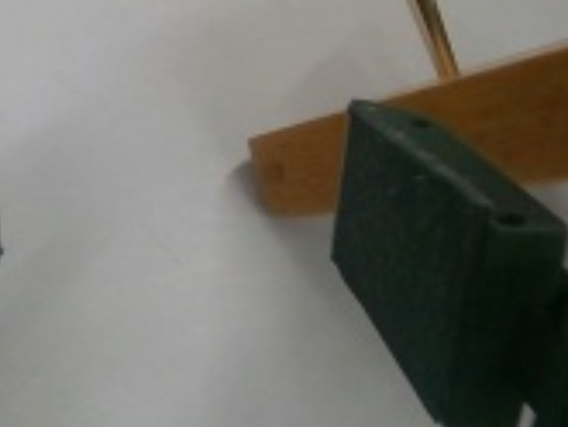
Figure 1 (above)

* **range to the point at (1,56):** 166 mm
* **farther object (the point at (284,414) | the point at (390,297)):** the point at (284,414)
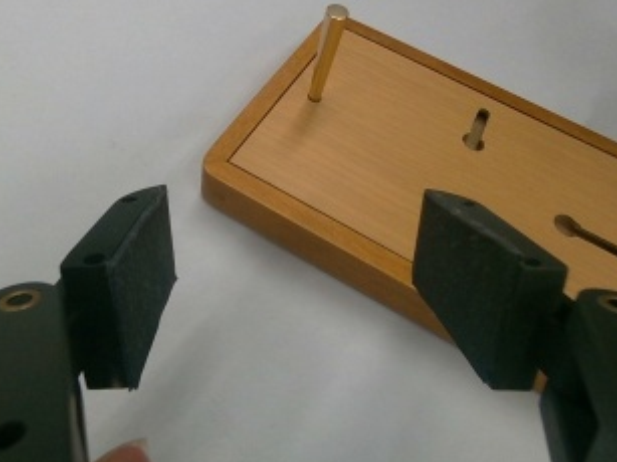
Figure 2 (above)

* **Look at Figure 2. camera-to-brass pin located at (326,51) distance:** 165 mm
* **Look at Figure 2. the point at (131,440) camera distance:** 122 mm
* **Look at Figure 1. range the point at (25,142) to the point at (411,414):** 103 mm
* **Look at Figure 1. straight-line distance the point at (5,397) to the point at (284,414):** 57 mm
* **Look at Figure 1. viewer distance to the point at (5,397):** 128 mm
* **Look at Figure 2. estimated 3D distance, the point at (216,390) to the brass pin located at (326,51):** 127 mm
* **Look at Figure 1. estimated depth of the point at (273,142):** 177 mm
